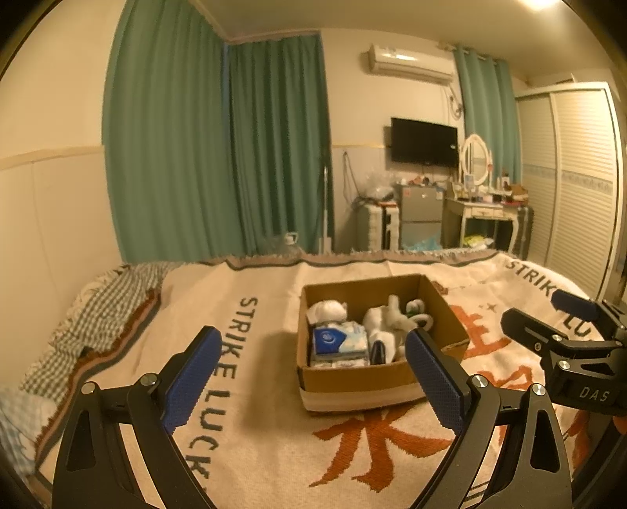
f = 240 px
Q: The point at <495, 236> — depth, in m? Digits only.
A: 2.05
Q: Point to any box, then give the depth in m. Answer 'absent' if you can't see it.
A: <353, 382>, 0.24m
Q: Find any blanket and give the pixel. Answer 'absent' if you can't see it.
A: <255, 431>
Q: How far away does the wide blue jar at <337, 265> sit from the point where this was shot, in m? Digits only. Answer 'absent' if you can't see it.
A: absent
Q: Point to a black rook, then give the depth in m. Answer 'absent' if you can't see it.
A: absent
